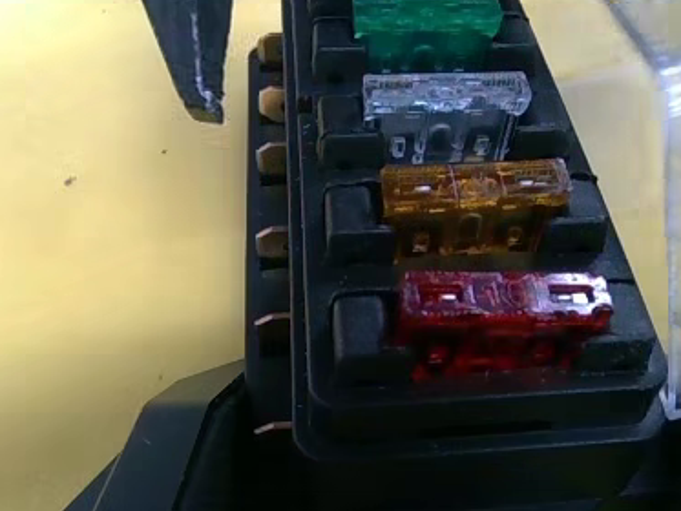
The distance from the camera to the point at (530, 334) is 7 centimetres.
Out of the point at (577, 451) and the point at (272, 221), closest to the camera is the point at (577, 451).
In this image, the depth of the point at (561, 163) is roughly 8 centimetres.
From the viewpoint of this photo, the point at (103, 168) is 14 centimetres away.
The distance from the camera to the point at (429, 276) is 7 centimetres.
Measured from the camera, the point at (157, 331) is 11 centimetres away.
